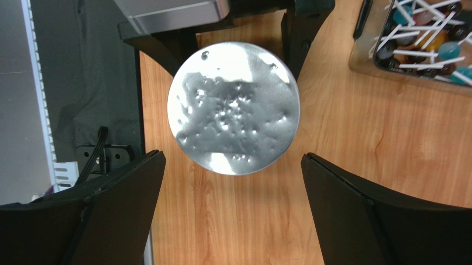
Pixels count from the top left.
[request] how far ahead along the gripper direction is the silver lid
No need to be exact.
[reply] 3 centimeters.
